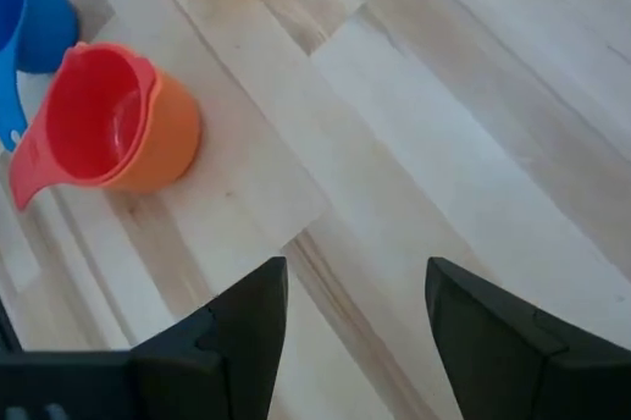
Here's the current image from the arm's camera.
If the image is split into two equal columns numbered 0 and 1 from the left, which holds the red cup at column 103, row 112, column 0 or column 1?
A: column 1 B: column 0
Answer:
B
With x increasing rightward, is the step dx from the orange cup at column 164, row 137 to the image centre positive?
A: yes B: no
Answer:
A
